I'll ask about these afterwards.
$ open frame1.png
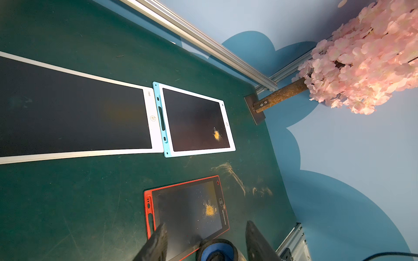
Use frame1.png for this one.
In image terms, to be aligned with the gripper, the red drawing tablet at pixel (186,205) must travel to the right.
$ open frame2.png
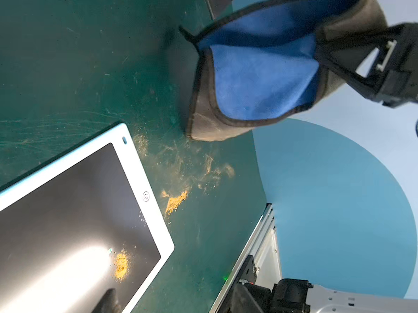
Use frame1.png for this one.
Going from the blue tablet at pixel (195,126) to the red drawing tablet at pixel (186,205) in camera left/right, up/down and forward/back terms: 1 centimeter to the left, 17 centimeters down and 8 centimeters back.
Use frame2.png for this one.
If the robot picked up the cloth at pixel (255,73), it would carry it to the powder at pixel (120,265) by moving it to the left in the frame.
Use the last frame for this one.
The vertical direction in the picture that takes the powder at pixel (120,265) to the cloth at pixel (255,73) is up.
